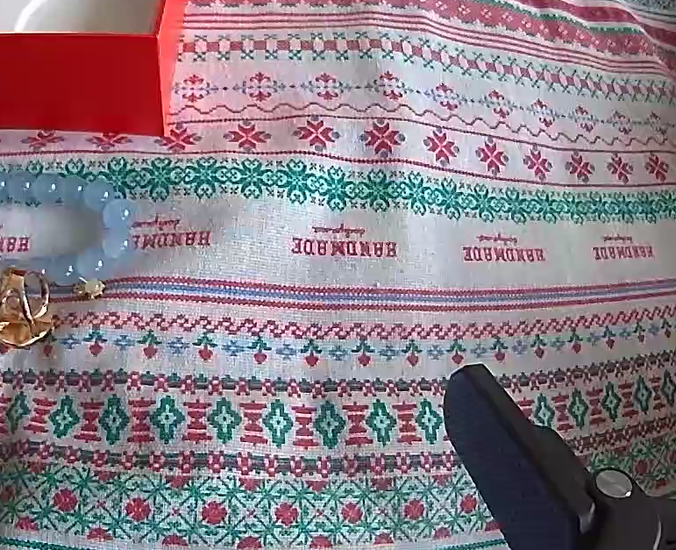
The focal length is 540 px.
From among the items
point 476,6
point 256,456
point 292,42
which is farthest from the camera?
point 476,6

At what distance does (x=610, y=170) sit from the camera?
25.8 centimetres

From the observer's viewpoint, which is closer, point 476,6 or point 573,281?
point 573,281

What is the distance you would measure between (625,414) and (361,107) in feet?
0.589

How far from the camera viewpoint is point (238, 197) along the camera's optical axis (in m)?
0.199

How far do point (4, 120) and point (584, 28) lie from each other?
1.112ft

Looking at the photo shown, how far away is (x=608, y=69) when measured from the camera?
0.291 m

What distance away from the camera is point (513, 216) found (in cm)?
23.2

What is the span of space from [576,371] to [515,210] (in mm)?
76

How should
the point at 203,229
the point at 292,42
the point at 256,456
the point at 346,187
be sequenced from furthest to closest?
the point at 292,42 → the point at 346,187 → the point at 203,229 → the point at 256,456

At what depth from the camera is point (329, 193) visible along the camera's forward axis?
0.212 metres

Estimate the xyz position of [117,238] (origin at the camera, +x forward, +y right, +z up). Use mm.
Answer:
(184, -79, 13)

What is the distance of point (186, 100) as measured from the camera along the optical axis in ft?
0.726

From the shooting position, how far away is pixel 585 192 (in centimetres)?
24.9

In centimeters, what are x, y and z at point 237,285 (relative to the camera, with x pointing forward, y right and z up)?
(19.1, -3.6, -0.4)

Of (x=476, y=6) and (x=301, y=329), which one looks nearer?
(x=301, y=329)

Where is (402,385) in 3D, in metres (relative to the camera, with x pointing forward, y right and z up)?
(0.195, 0.025, -0.040)

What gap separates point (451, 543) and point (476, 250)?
11.5 centimetres

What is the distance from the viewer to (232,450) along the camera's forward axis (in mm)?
162

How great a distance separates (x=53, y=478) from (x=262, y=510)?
0.213 feet

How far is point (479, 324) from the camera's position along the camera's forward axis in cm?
21.1

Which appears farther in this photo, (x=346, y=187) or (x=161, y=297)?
(x=346, y=187)

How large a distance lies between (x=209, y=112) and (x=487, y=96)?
13.7 centimetres
